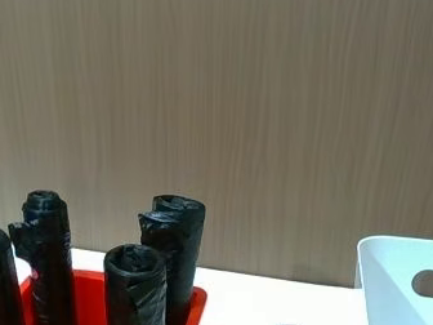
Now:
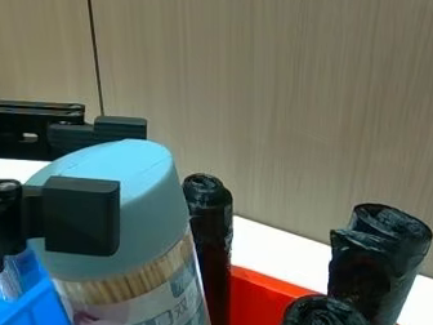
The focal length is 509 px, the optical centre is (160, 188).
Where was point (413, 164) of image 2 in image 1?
[204, 182]
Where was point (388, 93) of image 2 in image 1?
[179, 130]
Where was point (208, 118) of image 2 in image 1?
[46, 165]
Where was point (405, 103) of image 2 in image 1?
[192, 137]
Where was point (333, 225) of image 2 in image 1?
hidden
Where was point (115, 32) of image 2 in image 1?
out of view
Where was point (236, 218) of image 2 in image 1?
[78, 250]
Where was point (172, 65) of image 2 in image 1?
[11, 123]
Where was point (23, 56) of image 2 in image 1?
out of view
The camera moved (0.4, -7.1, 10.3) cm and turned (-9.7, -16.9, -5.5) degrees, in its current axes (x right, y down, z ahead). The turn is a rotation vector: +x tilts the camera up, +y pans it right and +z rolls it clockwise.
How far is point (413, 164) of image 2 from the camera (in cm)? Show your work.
In image 1: (204, 182)
Lens distortion: small
With the camera's turn undone = (204, 182) rotated by (9.7, 16.9, 5.5) degrees = (371, 103)
Disparity in y = 103 - 164 = -61 px
Pixels from centre = 103 - 188 = -85 px
Depth = (focal length × move down - pixels from centre × move ahead) / disparity = (509 × (-7.1) - (-85) × 10.3) / (-61) = (-3613.9 - (-875.5)) / (-61) = -2738.4 / (-61) = 44.9 cm
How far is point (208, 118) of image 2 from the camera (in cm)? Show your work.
In image 1: (46, 165)
Lens distortion: small
With the camera's turn undone = (46, 165) rotated by (9.7, 16.9, 5.5) degrees = (204, 74)
Disparity in y = 74 - 118 = -44 px
Pixels from centre = 74 - 188 = -114 px
Depth = (focal length × move down - pixels from centre × move ahead) / disparity = (509 × (-7.1) - (-114) × 10.3) / (-44) = (-3613.9 - (-1174.2)) / (-44) = -2439.7 / (-44) = 55.4 cm
